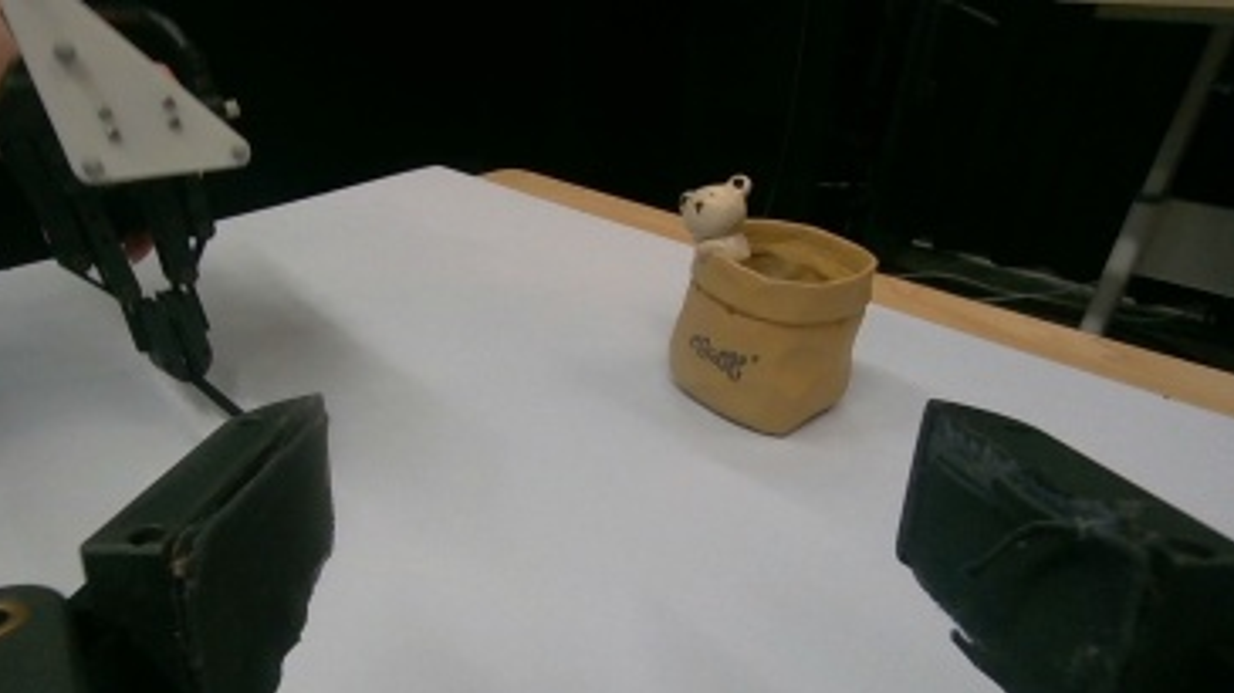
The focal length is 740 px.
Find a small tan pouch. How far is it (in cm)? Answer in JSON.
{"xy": [769, 316], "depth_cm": 30.9}
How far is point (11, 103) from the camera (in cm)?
27.6
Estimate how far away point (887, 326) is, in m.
0.43
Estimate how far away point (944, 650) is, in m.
0.24
